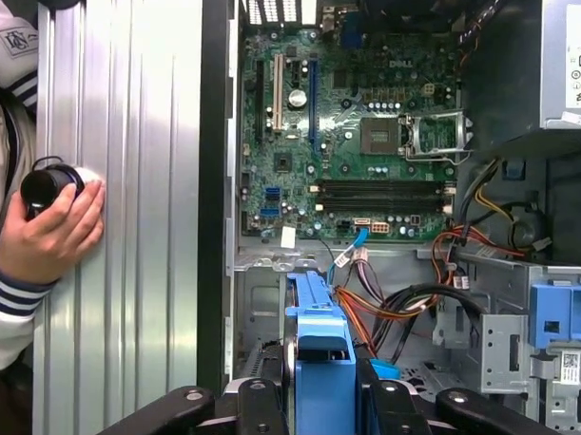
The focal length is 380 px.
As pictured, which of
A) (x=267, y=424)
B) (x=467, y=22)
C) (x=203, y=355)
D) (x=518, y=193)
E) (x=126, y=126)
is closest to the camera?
(x=267, y=424)

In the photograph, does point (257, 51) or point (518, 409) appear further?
point (257, 51)

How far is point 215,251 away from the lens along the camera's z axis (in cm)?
27.9

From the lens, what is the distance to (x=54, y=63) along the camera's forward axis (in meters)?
0.467

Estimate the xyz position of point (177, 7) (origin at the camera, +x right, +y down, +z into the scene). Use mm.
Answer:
(-139, -259, 462)

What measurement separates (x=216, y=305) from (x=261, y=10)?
313 millimetres

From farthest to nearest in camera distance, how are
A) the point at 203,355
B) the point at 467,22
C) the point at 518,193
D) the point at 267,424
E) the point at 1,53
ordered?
the point at 1,53
the point at 518,193
the point at 467,22
the point at 203,355
the point at 267,424

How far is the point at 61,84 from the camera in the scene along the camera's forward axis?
46.6 cm

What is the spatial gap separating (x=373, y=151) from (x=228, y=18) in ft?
0.704

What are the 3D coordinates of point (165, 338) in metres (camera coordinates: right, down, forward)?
(-0.152, 0.148, 0.453)

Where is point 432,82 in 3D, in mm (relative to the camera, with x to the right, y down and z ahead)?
(160, -153, 427)

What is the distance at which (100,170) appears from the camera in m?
0.462

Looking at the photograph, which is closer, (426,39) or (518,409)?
(518,409)

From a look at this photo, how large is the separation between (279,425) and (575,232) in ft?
1.360

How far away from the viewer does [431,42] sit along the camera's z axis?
428mm

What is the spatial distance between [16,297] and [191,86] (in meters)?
0.319

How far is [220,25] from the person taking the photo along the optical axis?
0.928 ft

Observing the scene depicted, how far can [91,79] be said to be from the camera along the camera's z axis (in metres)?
0.465

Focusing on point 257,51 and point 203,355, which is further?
point 257,51

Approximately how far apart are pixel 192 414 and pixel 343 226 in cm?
33.5

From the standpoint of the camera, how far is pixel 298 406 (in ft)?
0.416

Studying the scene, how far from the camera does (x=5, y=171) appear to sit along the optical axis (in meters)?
0.588

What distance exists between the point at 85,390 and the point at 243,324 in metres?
0.217
